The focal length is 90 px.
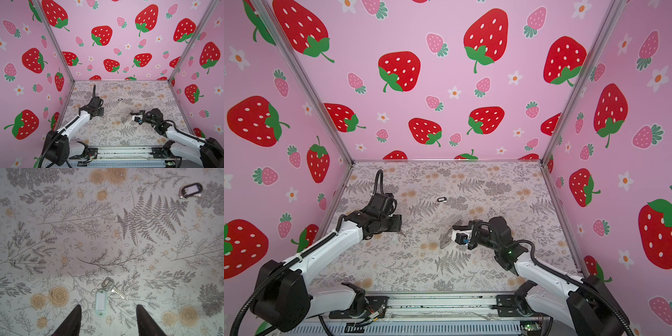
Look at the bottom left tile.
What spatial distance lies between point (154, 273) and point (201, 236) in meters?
0.13

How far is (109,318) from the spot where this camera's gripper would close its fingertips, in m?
0.11

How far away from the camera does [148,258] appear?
0.20m

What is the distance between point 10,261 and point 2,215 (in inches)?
3.49

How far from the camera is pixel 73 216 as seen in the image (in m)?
0.19

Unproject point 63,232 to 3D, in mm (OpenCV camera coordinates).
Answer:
(-99, -36, 190)

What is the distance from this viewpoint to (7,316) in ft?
0.56

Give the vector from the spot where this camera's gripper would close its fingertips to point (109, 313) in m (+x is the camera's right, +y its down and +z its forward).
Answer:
(-0.002, 0.059, 0.089)

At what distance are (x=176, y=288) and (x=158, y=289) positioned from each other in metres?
0.04

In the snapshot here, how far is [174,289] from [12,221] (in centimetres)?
35.1

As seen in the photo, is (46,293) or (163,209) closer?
(46,293)

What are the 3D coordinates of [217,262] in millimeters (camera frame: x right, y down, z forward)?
(222, 20, 203)

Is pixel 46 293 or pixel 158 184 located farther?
pixel 158 184

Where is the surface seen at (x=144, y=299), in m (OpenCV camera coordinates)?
(0.066, 0.090, 0.187)

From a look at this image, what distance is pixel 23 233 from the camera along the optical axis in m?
0.18

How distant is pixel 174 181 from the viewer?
21.3 centimetres

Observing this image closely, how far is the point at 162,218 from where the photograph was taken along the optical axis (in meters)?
0.20

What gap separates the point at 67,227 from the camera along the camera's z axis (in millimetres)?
191

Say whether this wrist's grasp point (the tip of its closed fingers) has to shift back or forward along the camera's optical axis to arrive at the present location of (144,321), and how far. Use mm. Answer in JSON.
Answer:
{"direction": "back", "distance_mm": 22}

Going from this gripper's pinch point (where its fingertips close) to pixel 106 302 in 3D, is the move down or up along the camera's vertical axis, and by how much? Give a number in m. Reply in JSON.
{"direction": "down", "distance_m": 0.040}

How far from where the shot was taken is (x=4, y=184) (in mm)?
192

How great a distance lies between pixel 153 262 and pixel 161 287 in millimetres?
50

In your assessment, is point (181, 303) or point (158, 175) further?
point (158, 175)

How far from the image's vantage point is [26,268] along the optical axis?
18.0cm

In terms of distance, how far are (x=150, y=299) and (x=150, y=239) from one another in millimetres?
116
